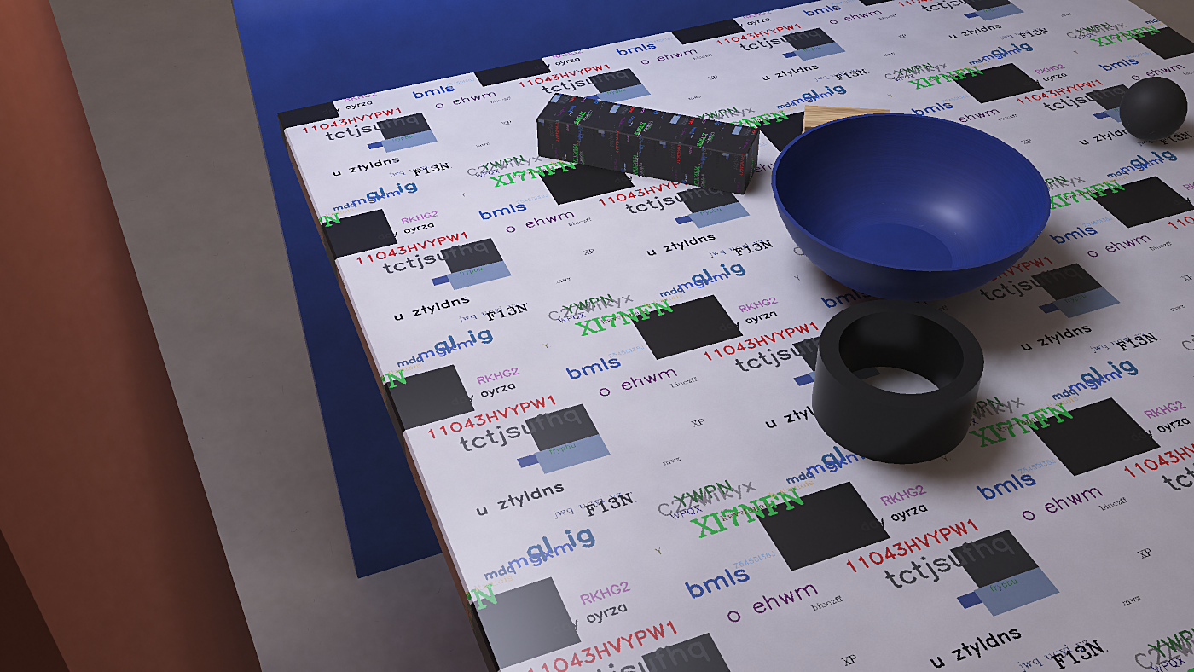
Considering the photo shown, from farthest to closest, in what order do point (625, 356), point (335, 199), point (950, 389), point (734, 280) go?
point (335, 199) → point (734, 280) → point (625, 356) → point (950, 389)

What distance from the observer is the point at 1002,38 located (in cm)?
119.1

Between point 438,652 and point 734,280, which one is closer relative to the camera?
point 734,280

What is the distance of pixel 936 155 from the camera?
97.6 cm

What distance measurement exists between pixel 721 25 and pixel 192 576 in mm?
690

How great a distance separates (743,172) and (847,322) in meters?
0.215

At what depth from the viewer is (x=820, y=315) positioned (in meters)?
0.902

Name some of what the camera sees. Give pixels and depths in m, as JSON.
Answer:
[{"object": "bowl", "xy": [908, 204], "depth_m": 0.981}, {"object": "ball", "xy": [1153, 108], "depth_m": 1.026}]

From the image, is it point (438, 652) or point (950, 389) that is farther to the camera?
point (438, 652)

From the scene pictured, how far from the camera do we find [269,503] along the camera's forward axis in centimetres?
176.0

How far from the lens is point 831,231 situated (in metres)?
0.963

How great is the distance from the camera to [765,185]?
1.021m

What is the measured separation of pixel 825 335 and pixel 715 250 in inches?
6.61

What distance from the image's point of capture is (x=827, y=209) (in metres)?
0.970

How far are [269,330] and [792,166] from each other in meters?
1.267

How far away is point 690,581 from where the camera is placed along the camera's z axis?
732 mm

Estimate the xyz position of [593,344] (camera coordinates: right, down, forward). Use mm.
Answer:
(-3, 6, 884)

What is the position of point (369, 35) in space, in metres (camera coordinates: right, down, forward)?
(-0.210, -0.277, 1.200)
